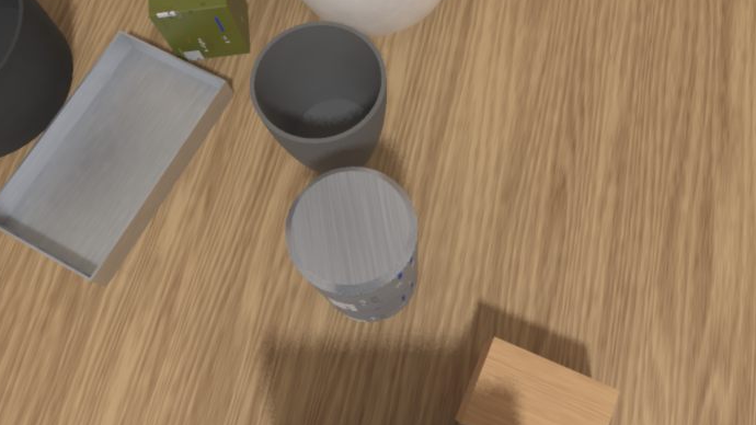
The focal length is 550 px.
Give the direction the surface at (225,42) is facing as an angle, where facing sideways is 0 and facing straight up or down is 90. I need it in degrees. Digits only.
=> 0
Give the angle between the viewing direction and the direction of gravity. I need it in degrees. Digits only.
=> 18
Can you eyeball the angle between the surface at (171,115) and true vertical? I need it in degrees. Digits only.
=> 90
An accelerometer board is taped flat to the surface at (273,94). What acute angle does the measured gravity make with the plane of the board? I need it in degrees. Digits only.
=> 6
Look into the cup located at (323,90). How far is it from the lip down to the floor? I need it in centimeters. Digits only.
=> 7.5
